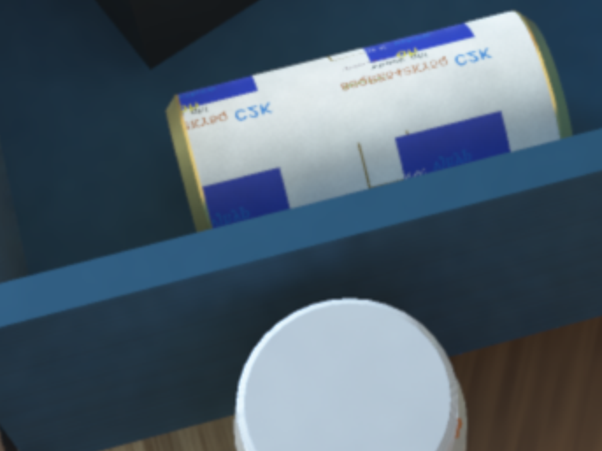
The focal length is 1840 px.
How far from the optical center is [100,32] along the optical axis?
0.665m

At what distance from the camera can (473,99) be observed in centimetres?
57.1

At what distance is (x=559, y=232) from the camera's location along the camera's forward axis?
535 millimetres

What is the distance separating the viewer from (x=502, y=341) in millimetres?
609

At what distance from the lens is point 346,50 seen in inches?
25.81

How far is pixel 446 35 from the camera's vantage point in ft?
1.930

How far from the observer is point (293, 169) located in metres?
0.568

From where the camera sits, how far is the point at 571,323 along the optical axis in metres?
0.611
